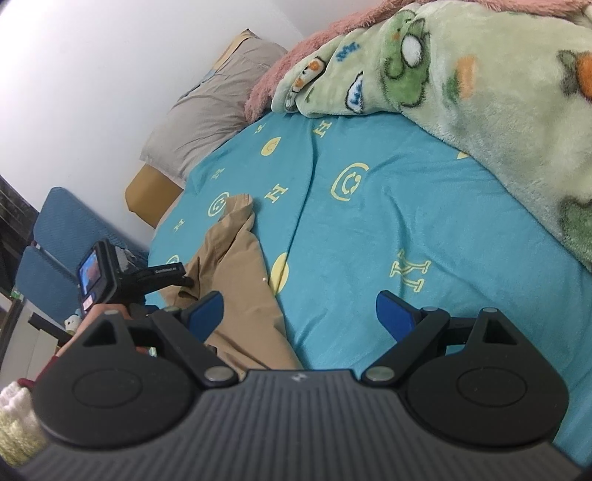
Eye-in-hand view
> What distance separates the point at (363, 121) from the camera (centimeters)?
49.2 centimeters
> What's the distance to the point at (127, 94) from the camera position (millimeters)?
928 millimeters
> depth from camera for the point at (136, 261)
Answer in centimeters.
107.4 centimeters
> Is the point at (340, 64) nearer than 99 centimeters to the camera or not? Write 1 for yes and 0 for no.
1
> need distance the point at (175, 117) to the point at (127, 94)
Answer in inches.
12.6 inches
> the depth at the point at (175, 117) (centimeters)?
92.4 centimeters
